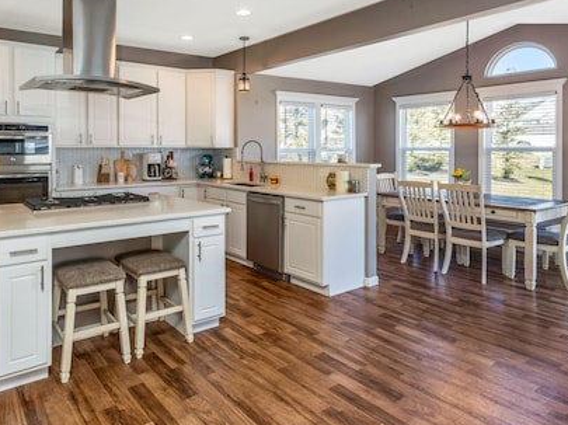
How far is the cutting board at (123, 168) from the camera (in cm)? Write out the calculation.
Edge pixels: (120, 151), (125, 182)
True span ~ 39.4 cm
Apparent span = sqrt((125 - 120)**2 + (182 - 151)**2) = 31 px
Focal length ~ 440 px
Depth = focal length * true span / apparent span = 440 * 39.4 / 31 = 559.2 cm
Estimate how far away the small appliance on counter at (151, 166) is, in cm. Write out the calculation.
Edge pixels: (152, 152), (152, 180)
True span ~ 35.4 cm
Apparent span = 180 - 152 = 28 px
Depth = focal length * true span / apparent span = 440 * 35.4 / 28 = 556.3 cm
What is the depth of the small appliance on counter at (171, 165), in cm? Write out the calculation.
Edge pixels: (170, 150), (170, 180)
True span ~ 38.3 cm
Apparent span = 180 - 150 = 30 px
Depth = focal length * true span / apparent span = 440 * 38.3 / 30 = 561.7 cm
